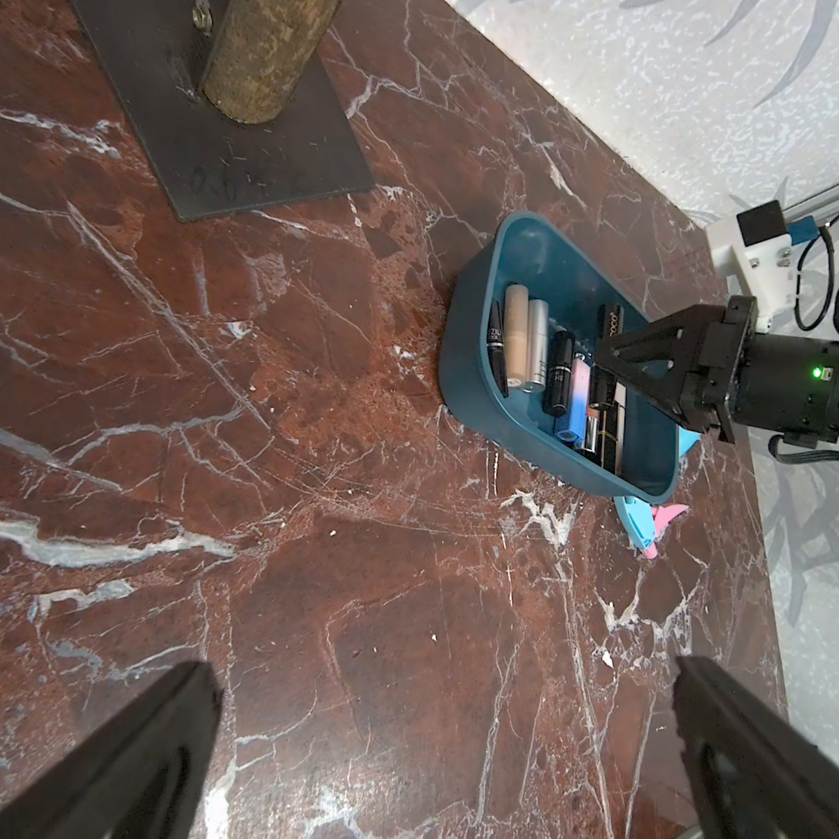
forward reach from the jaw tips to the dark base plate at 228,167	25cm
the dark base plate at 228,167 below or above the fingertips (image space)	above
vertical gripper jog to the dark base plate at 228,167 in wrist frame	9cm up
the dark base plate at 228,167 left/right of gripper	left
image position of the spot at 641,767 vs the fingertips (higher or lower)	lower
